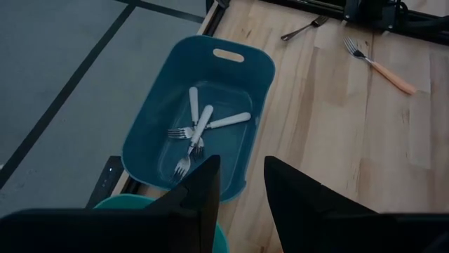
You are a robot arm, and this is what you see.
Query: With respect to the teal bin located at column 125, row 201, where is the blue bin located at column 233, row 83 in depth from the camera: closer or farther?
Result: farther
Query: gripper left or right of the teal bin located at column 125, row 201?
Result: right
Query: In the photo, does the blue bin located at column 233, row 83 lie right or left of the teal bin located at column 125, row 201?
Result: right
